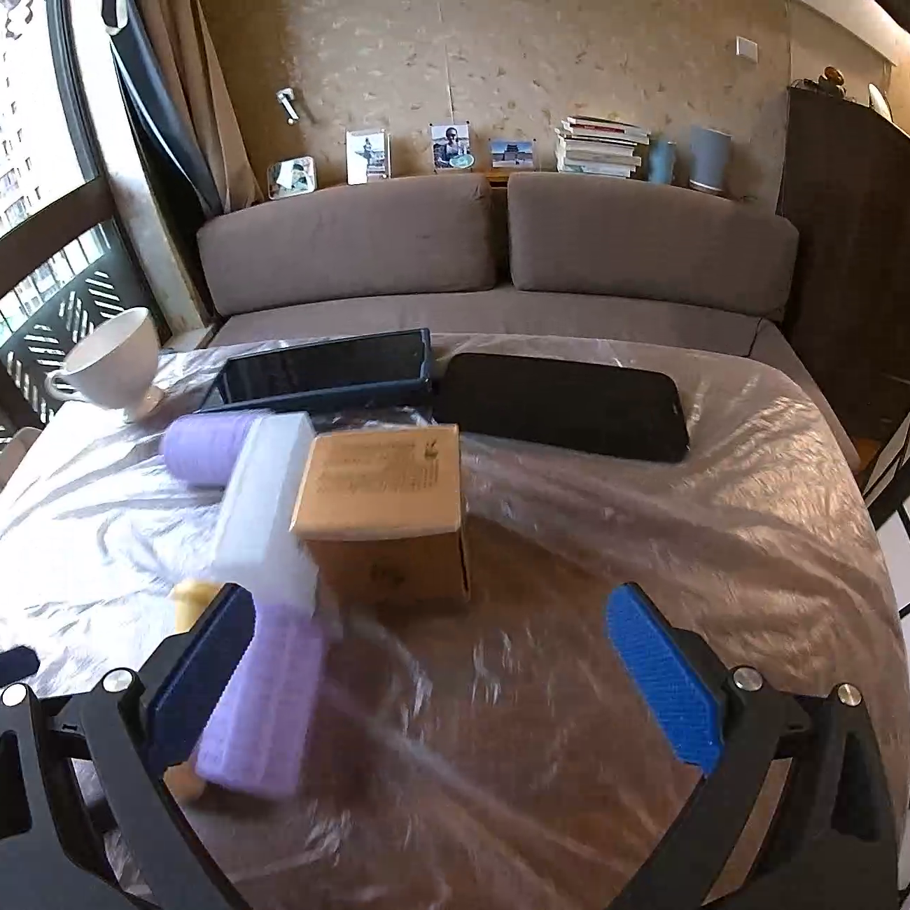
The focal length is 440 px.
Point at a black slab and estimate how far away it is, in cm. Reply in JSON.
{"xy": [561, 414], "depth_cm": 22.6}
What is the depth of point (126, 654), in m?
0.160
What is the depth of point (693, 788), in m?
0.106
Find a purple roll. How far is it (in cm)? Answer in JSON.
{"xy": [267, 708], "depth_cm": 12.4}
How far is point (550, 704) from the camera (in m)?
0.139
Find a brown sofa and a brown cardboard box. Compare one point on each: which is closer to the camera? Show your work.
Brown sofa: at (491, 239), depth ≈ 104.8 cm
Brown cardboard box: at (386, 505), depth ≈ 13.9 cm
Comparison: 13.9 < 104.8
Closer to the camera: brown cardboard box
